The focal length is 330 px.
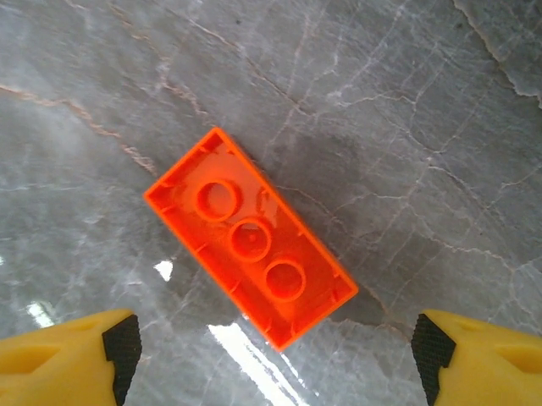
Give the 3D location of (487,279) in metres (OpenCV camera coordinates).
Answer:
(0.068, 0.025, 0.105)

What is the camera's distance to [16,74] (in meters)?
0.12

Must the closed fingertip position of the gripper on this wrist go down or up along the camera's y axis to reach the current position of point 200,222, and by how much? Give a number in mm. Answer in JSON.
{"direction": "up", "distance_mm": 28}

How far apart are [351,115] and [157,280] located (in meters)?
0.09

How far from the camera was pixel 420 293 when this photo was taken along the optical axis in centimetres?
10.8

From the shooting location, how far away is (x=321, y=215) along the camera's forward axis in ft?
0.36

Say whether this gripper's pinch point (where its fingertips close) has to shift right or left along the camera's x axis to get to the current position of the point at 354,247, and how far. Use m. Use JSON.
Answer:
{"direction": "right", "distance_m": 0.026}

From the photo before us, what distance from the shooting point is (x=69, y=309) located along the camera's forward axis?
124mm

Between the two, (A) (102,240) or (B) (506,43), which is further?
(A) (102,240)

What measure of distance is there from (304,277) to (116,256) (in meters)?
0.07

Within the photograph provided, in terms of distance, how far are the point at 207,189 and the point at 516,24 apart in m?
0.10

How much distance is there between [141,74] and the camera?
0.11 metres

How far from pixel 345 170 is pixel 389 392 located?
0.255 ft

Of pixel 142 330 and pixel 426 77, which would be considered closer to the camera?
pixel 426 77

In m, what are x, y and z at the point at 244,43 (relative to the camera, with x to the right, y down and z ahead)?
(-0.010, -0.051, 0.106)

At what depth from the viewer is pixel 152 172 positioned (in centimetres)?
11.4

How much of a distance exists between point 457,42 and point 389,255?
6.9cm

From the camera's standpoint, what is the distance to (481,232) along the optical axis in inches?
4.07

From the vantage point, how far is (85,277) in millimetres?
121

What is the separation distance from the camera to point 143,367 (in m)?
0.12

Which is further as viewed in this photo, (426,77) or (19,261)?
(19,261)

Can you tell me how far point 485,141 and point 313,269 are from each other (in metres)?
0.07

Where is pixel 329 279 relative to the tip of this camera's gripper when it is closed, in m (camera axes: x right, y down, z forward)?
(0.016, -0.011, 0.008)

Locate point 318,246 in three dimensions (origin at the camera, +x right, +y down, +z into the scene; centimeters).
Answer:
(1.3, 1.3, 9.6)

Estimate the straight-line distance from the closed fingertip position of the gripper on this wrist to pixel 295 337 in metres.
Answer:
0.01
